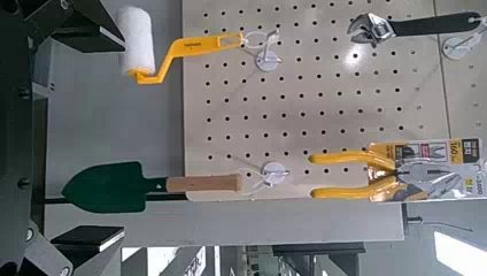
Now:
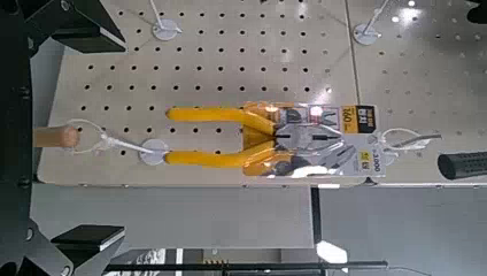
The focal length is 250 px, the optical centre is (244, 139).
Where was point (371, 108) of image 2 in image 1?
[475, 140]
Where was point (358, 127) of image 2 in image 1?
[464, 157]
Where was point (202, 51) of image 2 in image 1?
[302, 78]
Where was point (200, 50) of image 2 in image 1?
[300, 77]
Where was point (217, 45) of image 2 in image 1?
[315, 71]
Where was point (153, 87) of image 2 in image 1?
[264, 116]
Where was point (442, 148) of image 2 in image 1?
out of view
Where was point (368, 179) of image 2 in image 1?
hidden
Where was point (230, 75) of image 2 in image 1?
[329, 100]
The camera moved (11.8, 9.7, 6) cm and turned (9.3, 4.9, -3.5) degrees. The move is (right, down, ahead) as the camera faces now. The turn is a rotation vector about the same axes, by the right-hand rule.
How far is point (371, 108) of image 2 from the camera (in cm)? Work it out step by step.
Same point in image 1: (475, 140)
Lens distortion: small
With the camera's turn undone = (475, 140) rotated by (-9.3, -4.9, 3.5) degrees = (440, 192)
Shift in y = 192 − 108 = 84 px
Pixels from centre = 192 − 139 = 53 px
Depth = (focal length × move down − pixels from centre × move ahead) ÷ shift = (250 × 9.7 − 53 × 6) ÷ 84 = (2425 − 318) ÷ 84 = 2107 ÷ 84 = 25.1 cm
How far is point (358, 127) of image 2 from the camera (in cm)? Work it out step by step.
Same point in image 1: (464, 157)
Lens distortion: small
With the camera's turn undone = (464, 157) rotated by (-9.3, -4.9, 3.5) degrees = (431, 208)
Shift in y = 208 − 127 = 81 px
Pixels from centre = 208 − 139 = 69 px
Depth = (focal length × move down − pixels from centre × move ahead) ÷ shift = (250 × 9.7 − 69 × 6) ÷ 81 = (2425 − 414) ÷ 81 = 2011 ÷ 81 = 24.8 cm
